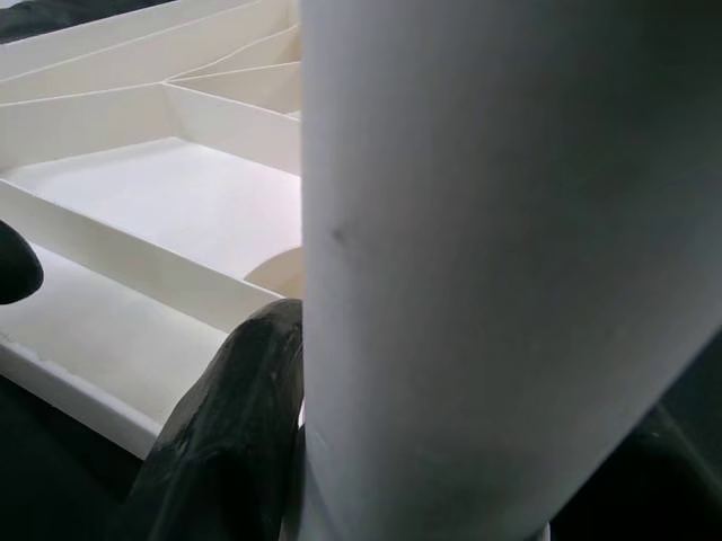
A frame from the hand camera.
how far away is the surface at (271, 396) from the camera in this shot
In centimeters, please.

6.3 centimeters

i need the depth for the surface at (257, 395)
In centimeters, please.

6.2 centimeters

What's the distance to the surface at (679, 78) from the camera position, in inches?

1.6 inches

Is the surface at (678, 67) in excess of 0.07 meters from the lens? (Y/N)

N

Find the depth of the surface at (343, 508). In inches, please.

2.4 inches

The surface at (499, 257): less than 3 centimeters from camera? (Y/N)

N

